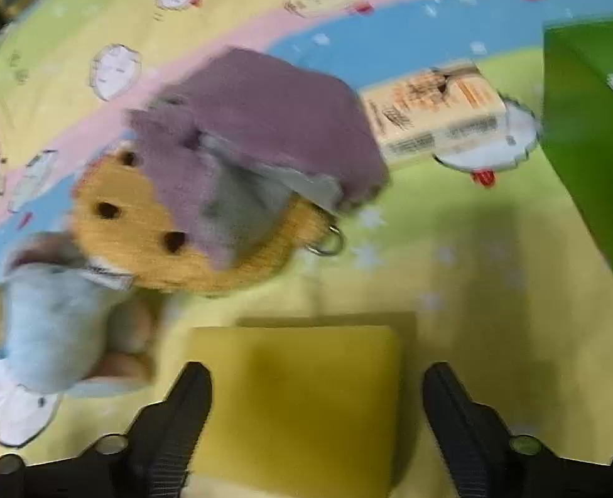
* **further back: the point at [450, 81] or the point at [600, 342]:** the point at [450, 81]
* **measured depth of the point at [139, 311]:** 20.4 cm
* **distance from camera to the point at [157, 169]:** 16.1 cm
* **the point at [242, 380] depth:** 13.8 cm
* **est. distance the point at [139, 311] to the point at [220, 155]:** 10.1 cm
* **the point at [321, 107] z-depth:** 19.6 cm
